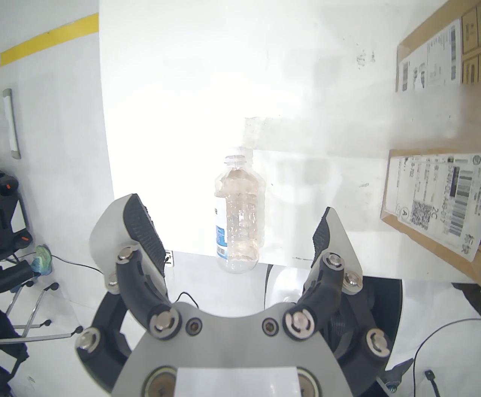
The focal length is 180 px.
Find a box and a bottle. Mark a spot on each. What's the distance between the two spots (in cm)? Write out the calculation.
Box: pixel (431, 199), depth ≈ 16.1 cm
Bottle: pixel (236, 194), depth ≈ 24.4 cm
Difference across the image ≈ 18.9 cm
Depth difference = 24.4 - 16.1 = 8.3 cm
Total distance = √(difference across the image² + depth difference²) = √(18.9² + 8.3²) = 20.6 cm
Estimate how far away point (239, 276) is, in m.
1.045
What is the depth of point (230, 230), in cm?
24.8
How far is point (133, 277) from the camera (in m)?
0.074
